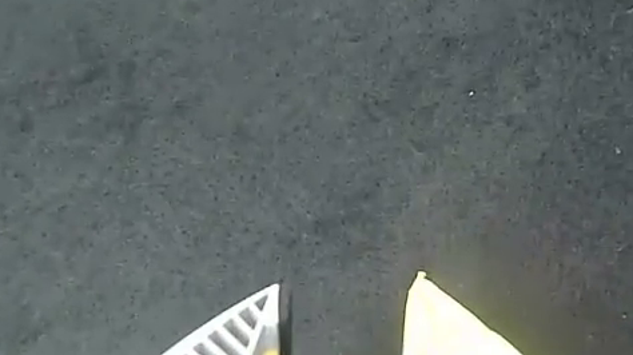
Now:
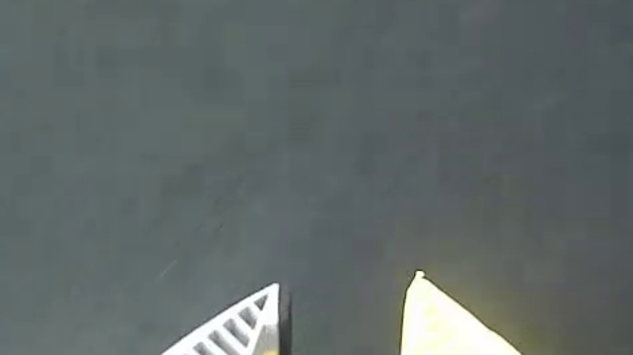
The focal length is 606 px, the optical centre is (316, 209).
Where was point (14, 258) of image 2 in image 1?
[251, 62]
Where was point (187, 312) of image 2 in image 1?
[414, 178]
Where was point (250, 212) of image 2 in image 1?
[508, 94]
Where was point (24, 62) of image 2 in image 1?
out of view
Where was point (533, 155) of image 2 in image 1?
out of view
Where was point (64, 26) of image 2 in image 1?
out of view
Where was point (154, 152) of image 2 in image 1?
out of view
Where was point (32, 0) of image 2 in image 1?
out of view
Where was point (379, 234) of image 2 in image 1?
out of view
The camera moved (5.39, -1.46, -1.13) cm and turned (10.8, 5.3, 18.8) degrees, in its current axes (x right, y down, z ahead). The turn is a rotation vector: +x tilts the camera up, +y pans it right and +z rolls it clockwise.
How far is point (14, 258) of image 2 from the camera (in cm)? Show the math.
Match in image 1: (251, 62)
Lens distortion: small
Without the rotation = (251, 62) rotated by (-10.8, -5.3, -18.8) degrees = (171, 213)
Parallax in x = 171 - 14 = 157 px
Pixels from centre = 171 - 316 = -145 px
Depth = (focal length * move right - pixels from centre * move ahead) / parallax = (606 * 5.39 - (-145) * (-1.13)) / 157 = (3266.34 - 163.85) / 157 = 3102.49 / 157 = 19.8 cm
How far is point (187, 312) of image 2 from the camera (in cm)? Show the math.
Match in image 1: (414, 178)
Lens distortion: small
Without the rotation = (414, 178) rotated by (-10.8, -5.3, -18.8) degrees = (362, 270)
Parallax in x = 362 - 187 = 175 px
Pixels from centre = 362 - 316 = 46 px
Depth = (focal length * move right - pixels from centre * move ahead) / parallax = (606 * 5.39 - 46 * (-1.13)) / 175 = (3266.34 - (-51.98)) / 175 = 3318.32 / 175 = 19.0 cm
